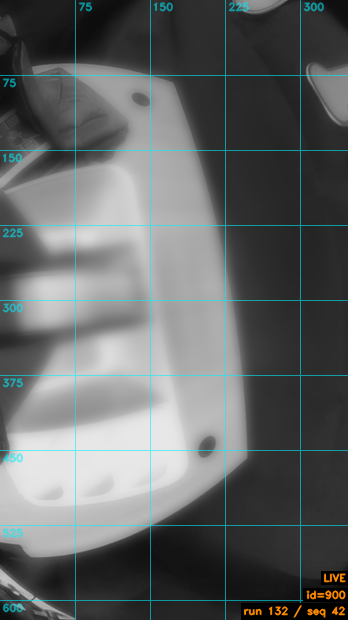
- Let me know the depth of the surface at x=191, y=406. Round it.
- Around 47 centimetres.
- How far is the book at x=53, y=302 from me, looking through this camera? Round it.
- That's 13 centimetres.
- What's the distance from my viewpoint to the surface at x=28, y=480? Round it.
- It's roughly 17 centimetres from the lens.
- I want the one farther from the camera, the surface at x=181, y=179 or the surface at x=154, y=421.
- I'd go with the surface at x=181, y=179.
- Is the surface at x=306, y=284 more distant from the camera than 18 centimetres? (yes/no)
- yes
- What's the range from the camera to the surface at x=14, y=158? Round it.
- The depth is 25 centimetres.
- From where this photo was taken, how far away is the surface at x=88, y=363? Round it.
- Maybe 36 centimetres.
